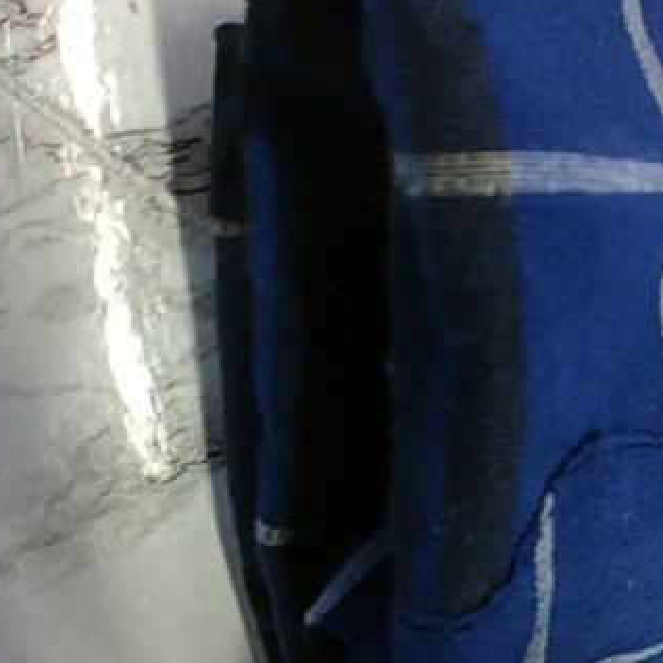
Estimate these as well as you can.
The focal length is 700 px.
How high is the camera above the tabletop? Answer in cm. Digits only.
8.9
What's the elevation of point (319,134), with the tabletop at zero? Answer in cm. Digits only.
2.2
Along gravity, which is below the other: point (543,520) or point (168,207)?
point (168,207)
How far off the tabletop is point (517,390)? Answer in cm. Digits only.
3.9
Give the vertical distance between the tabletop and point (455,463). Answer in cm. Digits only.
3.7
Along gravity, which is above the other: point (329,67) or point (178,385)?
point (329,67)
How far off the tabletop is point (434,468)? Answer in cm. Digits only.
3.6
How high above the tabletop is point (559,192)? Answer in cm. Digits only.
4.0
